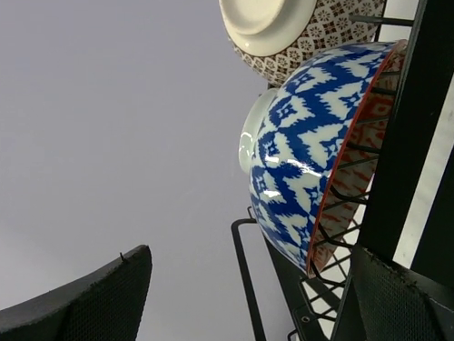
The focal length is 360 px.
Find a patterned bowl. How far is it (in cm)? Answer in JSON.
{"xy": [313, 131], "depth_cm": 12.5}
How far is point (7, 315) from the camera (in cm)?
7.7
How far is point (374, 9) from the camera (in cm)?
21.9
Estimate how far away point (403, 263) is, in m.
0.336
